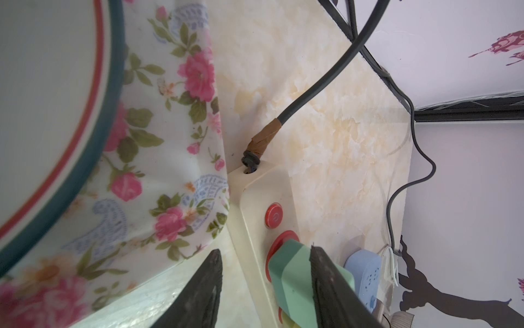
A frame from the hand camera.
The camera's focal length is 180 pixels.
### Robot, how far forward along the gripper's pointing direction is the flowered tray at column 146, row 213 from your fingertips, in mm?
13 millimeters

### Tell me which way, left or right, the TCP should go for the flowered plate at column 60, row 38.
Left

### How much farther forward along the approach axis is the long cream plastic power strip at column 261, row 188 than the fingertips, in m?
0.035 meters

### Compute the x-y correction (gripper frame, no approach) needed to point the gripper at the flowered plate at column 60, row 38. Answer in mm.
70 millimeters left, 94 millimeters up

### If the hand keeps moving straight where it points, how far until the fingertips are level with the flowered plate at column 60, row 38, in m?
0.011 meters

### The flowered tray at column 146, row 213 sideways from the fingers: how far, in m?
0.063 meters left

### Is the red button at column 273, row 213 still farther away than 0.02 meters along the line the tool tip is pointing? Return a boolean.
True

